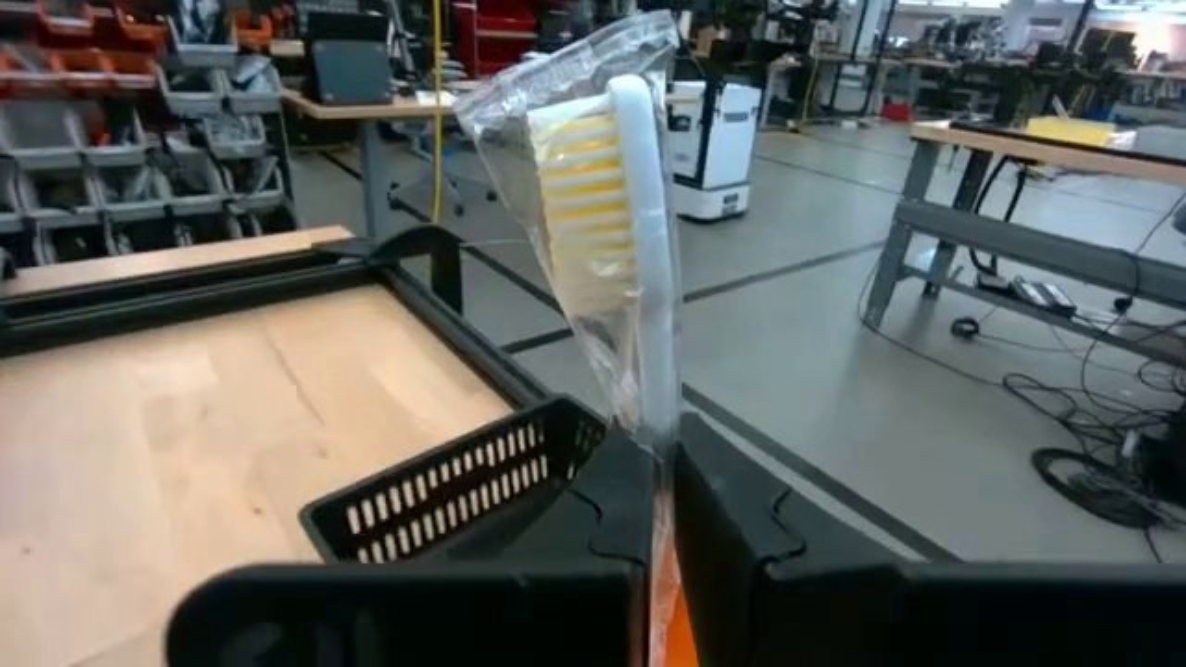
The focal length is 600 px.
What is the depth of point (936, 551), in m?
1.443
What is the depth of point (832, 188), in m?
4.604
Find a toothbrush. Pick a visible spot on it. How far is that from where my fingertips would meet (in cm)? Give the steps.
Where the fingertips would meet: at (653, 438), depth: about 10.9 cm
Toothbrush: at (595, 132), depth: about 9.5 cm
Ahead = object depth - fingertip depth = 9.5 - 10.9 = -1.4 cm
Right of the fingertips: about -1.0 cm
Down from the fingertips: about -5.1 cm
Distance = sqrt(ahead^2 + right^2 + down^2) = sqrt((-1.4)^2 + (-1.0)^2 + (-5.1)^2) = 5.4 cm
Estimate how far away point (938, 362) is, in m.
2.291
